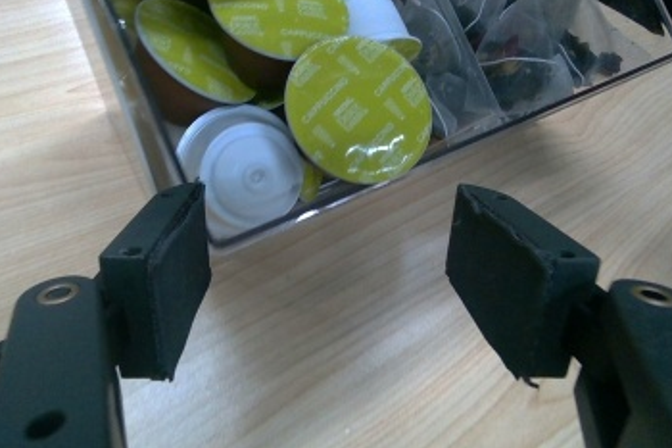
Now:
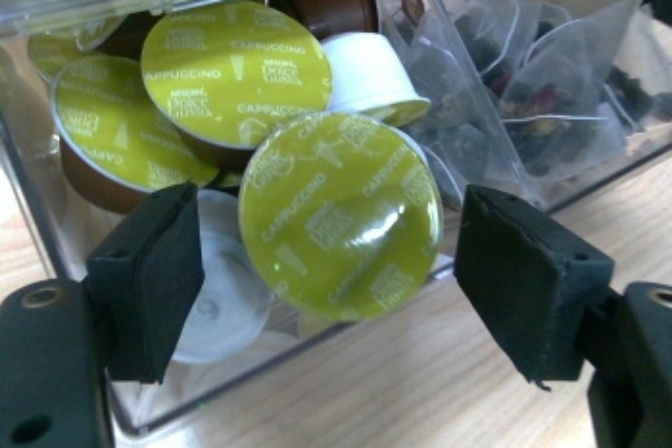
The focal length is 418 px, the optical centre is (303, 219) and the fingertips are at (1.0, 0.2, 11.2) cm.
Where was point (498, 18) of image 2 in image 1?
out of view
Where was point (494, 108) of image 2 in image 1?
[473, 54]
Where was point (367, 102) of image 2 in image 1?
[374, 37]
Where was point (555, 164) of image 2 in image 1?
[518, 100]
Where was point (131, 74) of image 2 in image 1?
[187, 13]
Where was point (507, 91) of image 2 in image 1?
[481, 45]
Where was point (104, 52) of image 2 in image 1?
out of view
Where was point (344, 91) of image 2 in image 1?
[356, 29]
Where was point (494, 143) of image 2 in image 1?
[472, 83]
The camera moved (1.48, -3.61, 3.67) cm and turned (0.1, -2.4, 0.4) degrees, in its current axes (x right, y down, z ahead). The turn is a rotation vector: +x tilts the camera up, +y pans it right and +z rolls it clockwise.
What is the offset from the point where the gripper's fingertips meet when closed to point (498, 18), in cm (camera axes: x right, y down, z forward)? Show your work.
Same point in image 1: out of view, so can't triangulate
Depth by eye ≈ 18.6 cm
Right of the camera = (x − centre x) × depth / focal length = (498 − 303) × 18.6 / 418 = 8.7 cm
Down from the camera = (y − centre y) × depth / focal length = (18 − 219) × 18.6 / 418 = -8.9 cm
From the fingertips = (right, down, depth) − fingertips = (8.7, -8.9, 18.6) − (1.0, 0.2, 11.2) = (7.7, -9.1, 7.4) cm
Between the fingers? no
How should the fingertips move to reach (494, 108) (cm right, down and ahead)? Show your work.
Same point in image 1: (473, 54)
Lens distortion: small
Without the rotation = (473, 54) rotated by (-0.1, 2.4, -0.4) degrees = (492, 51)
Shift in y = 51 − 108 = -57 px
Pixels from centre = 51 − 219 = -168 px
Depth = (focal length × move down − pixels from centre × move ahead) / shift = (418 × (-3.61) − (-168) × 3.67) / (-57) = (-1508.98 − (-616.56)) / (-57) = -892.42 / (-57) = 15.7 cm
Right of the camera = (x − centre x) × depth / focal length = (494 − 303) × 15.7 / 418 = 7.2 cm
Down from the camera = (y − centre y) × depth / focal length = (108 − 219) × 15.7 / 418 = -4.2 cm
From the fingertips = (right, down, depth) − fingertips = (7.2, -4.2, 15.7) − (1.0, 0.2, 11.2) = (6.2, -4.4, 4.5) cm
Between the fingers? no
